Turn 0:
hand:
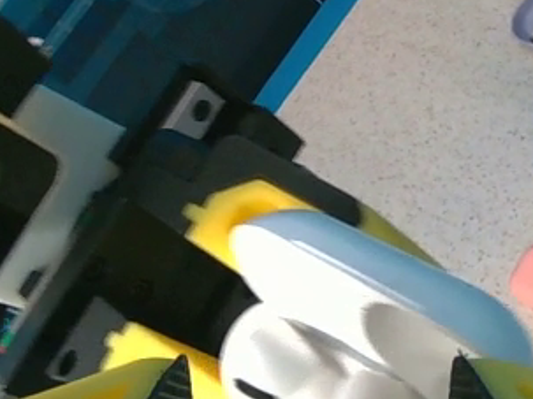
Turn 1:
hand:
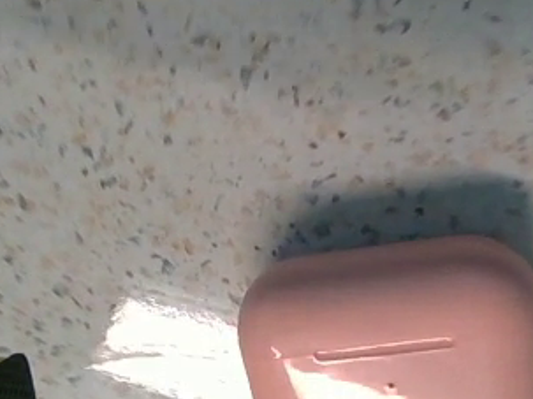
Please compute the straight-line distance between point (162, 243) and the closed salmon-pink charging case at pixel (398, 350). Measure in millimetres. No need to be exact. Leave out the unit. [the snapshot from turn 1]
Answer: 58
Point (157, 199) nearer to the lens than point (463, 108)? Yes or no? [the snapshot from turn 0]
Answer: Yes
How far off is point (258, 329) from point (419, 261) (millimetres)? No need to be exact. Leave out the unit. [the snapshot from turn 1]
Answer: 34
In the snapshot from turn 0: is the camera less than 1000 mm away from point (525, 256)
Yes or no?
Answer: Yes
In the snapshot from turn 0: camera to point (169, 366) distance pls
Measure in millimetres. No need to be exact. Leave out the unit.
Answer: 88
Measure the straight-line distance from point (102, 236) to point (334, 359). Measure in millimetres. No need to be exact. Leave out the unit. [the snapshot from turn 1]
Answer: 61
